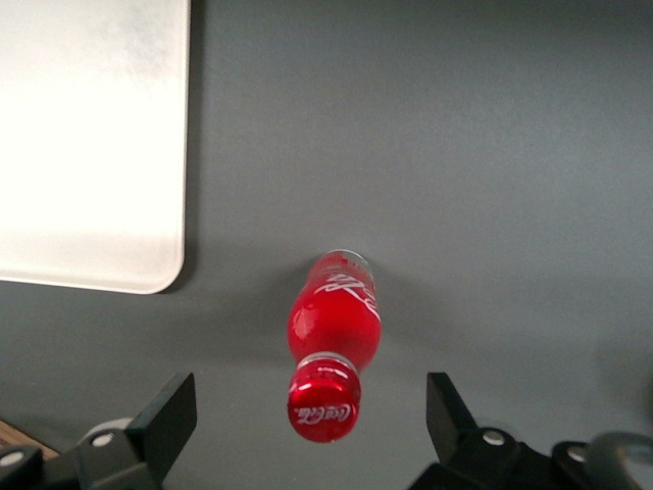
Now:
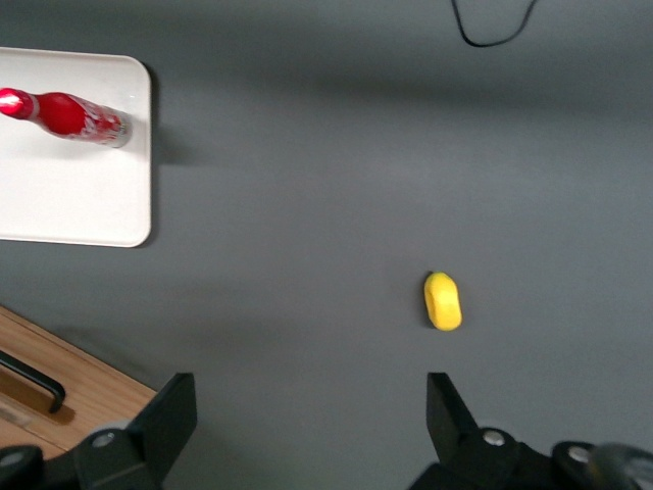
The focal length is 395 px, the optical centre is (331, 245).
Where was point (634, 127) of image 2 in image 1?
out of view
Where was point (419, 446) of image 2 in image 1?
out of view
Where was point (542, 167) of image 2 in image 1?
out of view
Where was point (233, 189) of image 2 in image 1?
[335, 193]
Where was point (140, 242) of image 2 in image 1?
[166, 285]
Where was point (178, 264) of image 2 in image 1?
[229, 324]
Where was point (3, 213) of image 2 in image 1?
out of view
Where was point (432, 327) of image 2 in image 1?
out of view
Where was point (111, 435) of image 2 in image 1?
on the gripper
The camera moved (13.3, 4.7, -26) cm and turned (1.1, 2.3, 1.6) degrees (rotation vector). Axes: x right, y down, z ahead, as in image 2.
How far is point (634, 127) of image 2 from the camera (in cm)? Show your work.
In image 1: out of view, so can't triangulate
Estimated depth ≈ 56.5 cm
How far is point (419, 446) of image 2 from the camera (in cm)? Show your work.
In image 1: out of view, so can't triangulate
Estimated depth ≈ 63.7 cm
